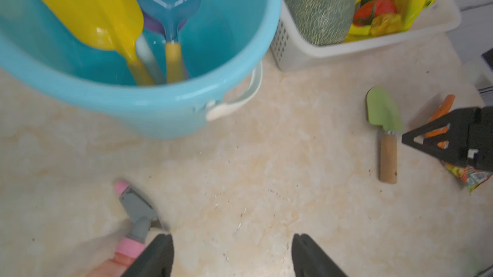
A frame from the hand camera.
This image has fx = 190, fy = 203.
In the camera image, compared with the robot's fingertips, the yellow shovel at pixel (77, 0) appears higher.
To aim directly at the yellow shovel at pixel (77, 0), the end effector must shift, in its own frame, up.
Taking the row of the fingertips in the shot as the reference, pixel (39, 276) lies below it.
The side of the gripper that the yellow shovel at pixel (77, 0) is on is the left.
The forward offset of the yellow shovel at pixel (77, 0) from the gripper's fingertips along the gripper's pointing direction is 12 centimeters.
